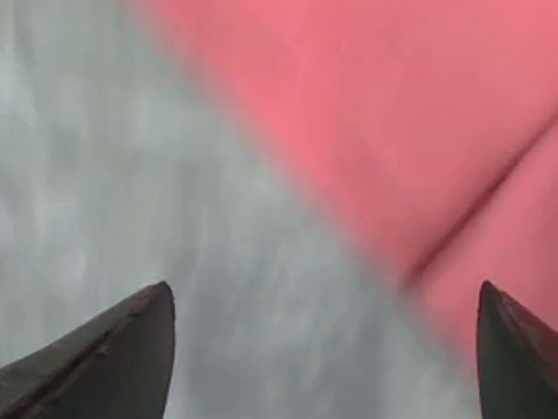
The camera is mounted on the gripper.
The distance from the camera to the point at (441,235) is 0.207 metres.
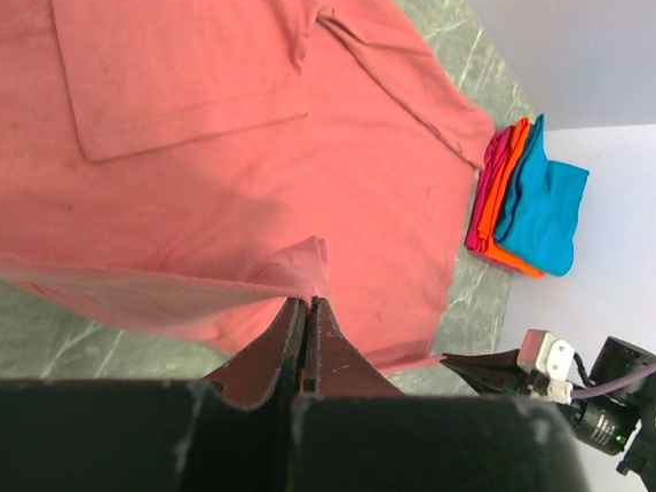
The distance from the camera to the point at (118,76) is 0.275 metres.
